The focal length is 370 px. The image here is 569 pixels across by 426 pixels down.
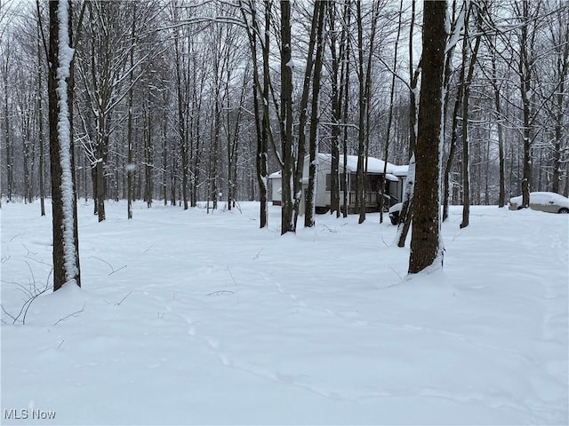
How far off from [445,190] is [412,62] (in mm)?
6830

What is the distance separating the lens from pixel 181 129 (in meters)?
26.3

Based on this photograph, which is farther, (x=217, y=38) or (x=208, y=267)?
(x=217, y=38)

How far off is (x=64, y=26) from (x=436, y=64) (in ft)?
15.5

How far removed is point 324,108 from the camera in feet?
62.1

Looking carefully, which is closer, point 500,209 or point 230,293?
point 230,293

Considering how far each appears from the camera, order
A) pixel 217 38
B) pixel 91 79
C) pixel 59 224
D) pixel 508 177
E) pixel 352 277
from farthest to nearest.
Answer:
1. pixel 508 177
2. pixel 217 38
3. pixel 91 79
4. pixel 352 277
5. pixel 59 224

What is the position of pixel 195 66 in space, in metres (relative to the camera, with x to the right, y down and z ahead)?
(-6.20, -10.21, 25.88)

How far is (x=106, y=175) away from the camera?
30.5 m

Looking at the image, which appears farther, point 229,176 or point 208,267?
point 229,176

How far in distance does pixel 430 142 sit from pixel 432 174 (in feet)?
1.43

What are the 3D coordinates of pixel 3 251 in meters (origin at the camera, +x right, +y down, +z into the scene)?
(-6.28, 0.86, 8.32)

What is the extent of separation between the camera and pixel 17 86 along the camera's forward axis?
94.0ft

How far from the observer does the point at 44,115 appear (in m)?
27.1

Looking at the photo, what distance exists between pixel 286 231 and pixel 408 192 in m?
3.51

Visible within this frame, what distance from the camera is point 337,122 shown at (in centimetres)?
1770

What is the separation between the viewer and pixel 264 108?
1128 centimetres

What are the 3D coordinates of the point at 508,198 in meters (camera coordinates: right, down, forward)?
(29.64, -1.94, 49.41)

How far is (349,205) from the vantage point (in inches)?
1011

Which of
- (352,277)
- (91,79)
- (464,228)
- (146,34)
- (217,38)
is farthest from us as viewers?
(217,38)

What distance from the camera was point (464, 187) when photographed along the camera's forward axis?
15547 millimetres

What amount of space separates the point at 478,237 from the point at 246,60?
711 inches

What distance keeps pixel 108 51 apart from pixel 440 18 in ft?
46.2
